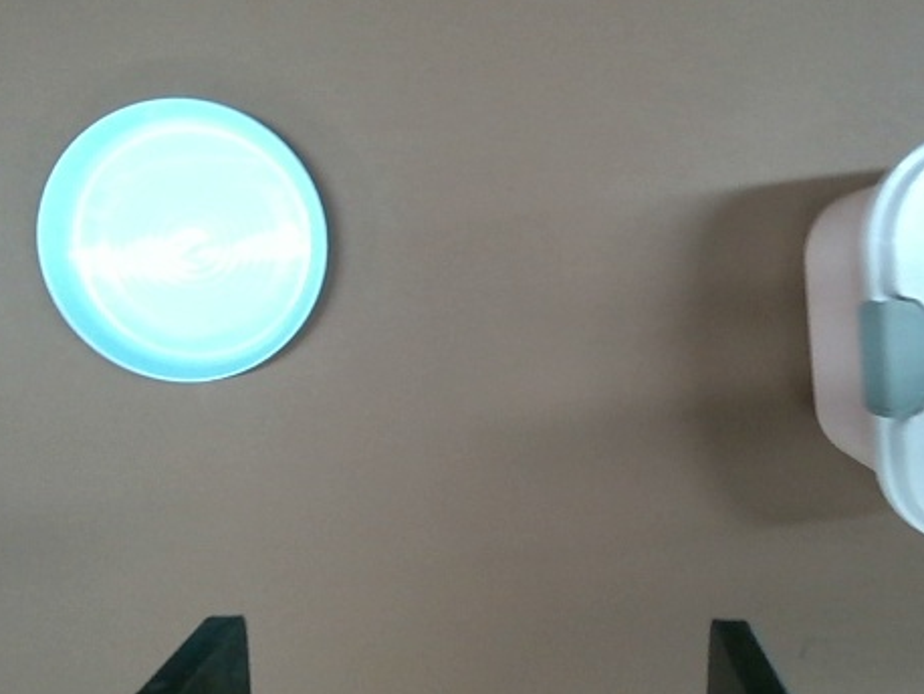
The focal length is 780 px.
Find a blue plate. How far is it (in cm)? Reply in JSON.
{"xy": [182, 228], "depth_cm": 52.1}
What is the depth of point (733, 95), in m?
0.553
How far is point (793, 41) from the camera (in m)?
0.553
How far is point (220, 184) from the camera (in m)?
0.520
